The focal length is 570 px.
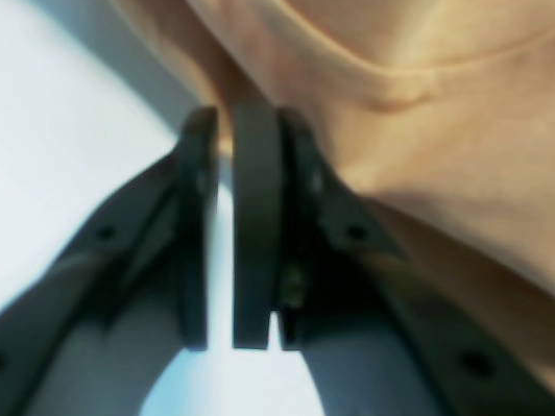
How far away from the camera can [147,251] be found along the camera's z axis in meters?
0.08

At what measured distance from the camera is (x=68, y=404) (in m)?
0.07

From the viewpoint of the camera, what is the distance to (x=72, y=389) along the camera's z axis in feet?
0.22

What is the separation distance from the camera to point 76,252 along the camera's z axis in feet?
0.26

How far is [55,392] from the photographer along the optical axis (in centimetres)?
6.2

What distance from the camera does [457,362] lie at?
64 mm
